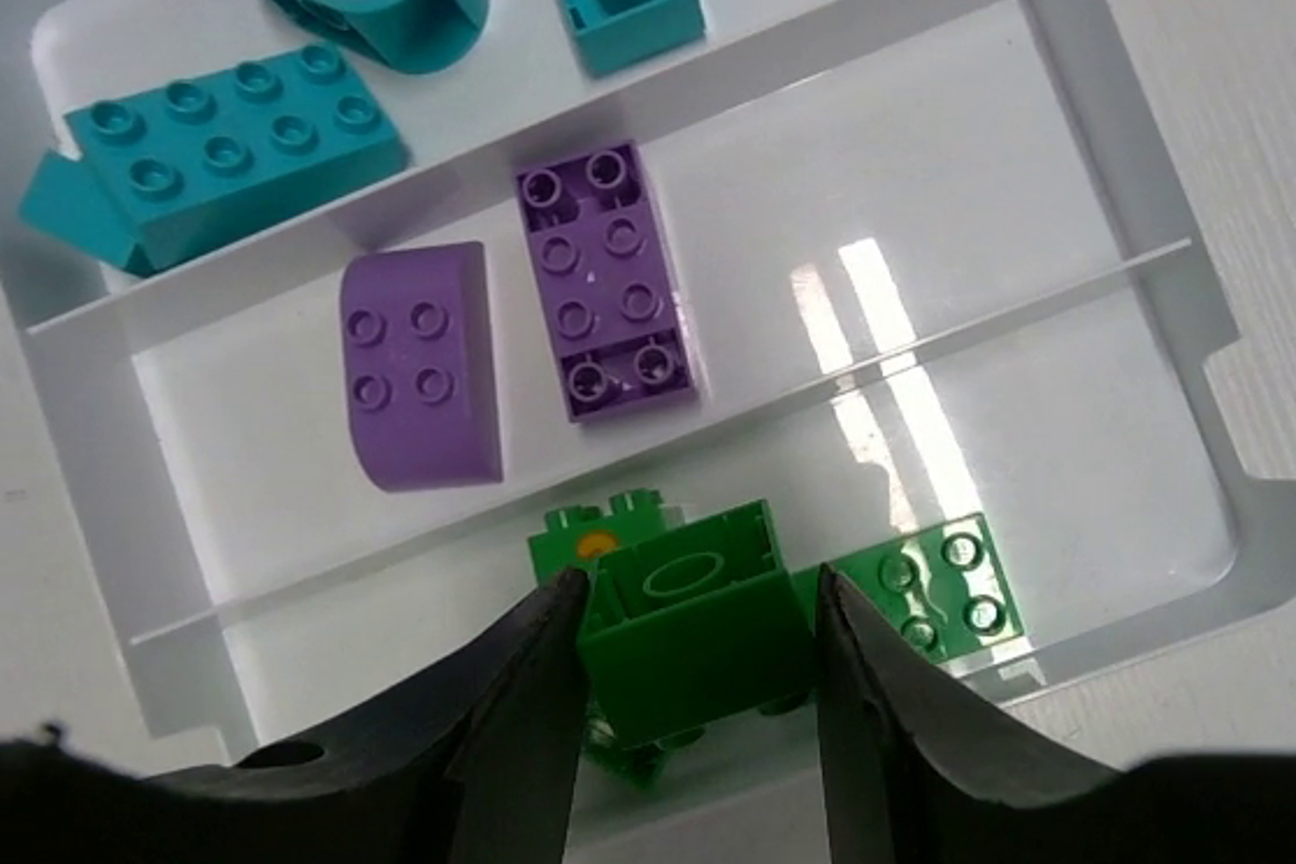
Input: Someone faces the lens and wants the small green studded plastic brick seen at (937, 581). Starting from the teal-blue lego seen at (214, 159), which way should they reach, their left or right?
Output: left
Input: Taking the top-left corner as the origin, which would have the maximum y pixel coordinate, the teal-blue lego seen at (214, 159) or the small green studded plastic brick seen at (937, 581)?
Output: the small green studded plastic brick
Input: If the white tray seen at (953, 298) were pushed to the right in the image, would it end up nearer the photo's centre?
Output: no
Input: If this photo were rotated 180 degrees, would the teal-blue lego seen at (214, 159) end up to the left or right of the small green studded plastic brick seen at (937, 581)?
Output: right
